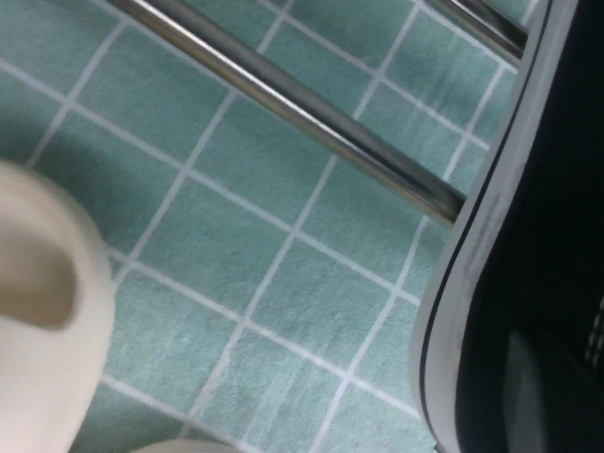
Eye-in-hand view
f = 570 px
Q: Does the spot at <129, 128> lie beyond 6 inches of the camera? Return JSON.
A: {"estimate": true}
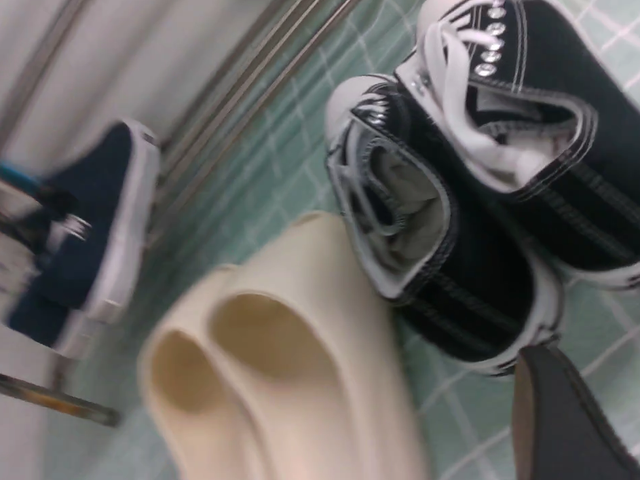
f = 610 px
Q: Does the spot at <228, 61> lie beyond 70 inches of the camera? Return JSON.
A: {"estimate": false}
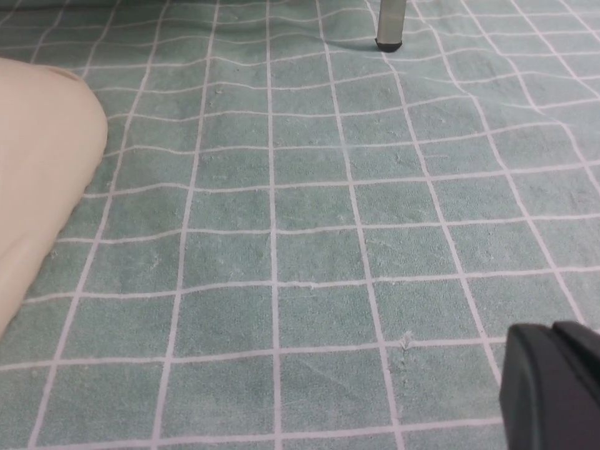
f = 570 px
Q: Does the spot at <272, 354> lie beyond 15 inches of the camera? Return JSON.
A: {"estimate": false}
